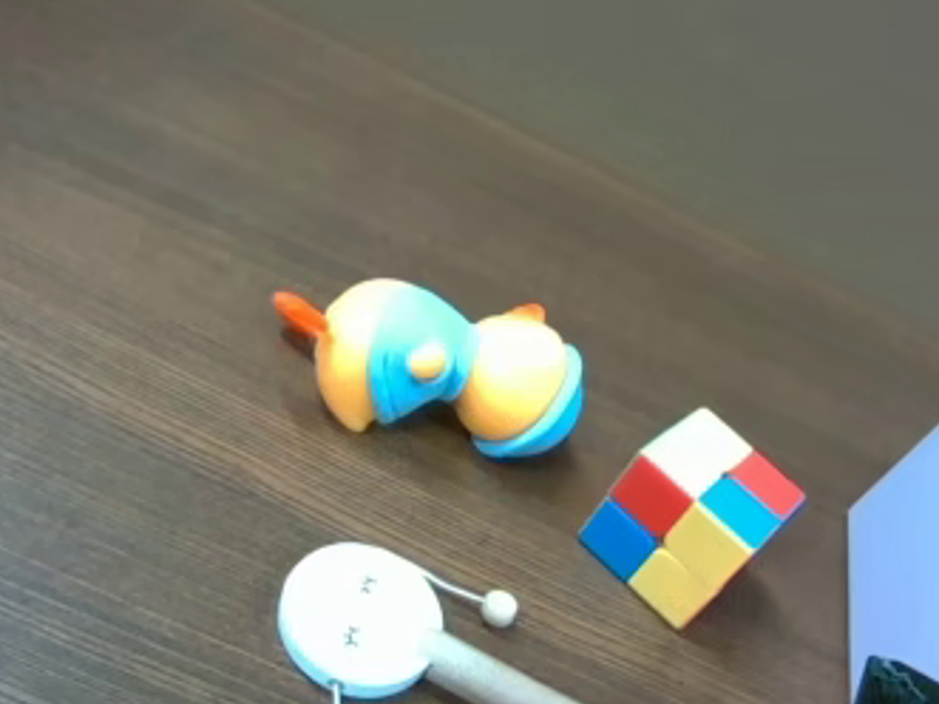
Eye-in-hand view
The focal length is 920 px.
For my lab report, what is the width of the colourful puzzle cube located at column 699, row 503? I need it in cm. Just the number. 6.7
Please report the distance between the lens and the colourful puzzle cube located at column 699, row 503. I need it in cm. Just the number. 31.1
